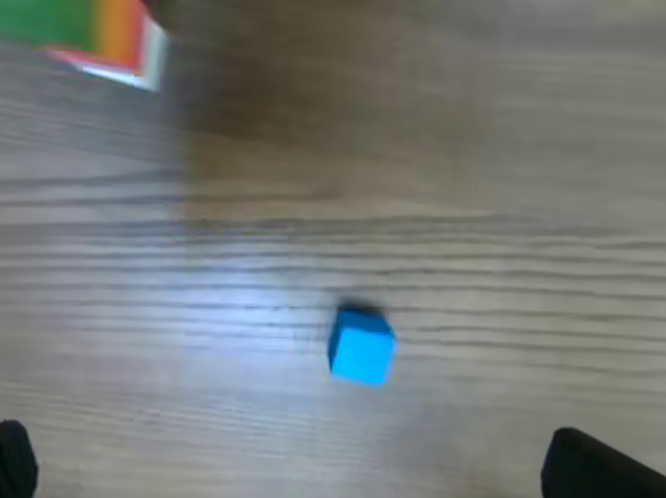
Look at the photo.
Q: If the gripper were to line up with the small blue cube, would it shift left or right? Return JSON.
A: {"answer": "right"}
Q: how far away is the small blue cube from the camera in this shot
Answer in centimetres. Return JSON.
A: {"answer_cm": 24.1}
